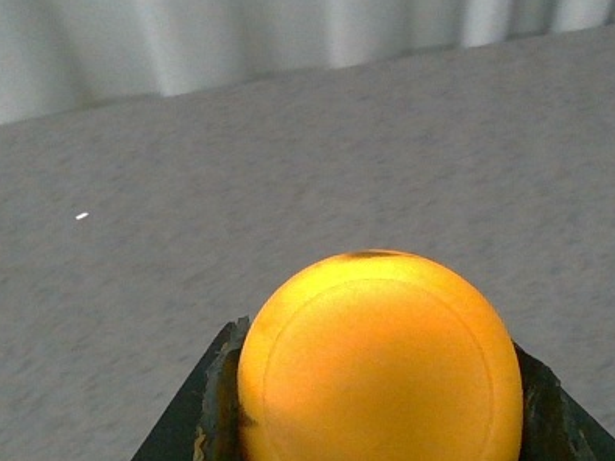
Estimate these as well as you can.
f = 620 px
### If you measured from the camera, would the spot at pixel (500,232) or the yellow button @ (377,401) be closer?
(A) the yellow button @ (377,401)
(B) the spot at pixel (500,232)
(A)

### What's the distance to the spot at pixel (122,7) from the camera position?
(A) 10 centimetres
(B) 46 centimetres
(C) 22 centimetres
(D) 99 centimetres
(B)

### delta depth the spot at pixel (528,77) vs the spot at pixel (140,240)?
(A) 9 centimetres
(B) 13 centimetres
(A)

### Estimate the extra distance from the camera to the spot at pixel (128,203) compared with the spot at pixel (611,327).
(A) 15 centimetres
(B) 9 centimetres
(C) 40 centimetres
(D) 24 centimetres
(B)

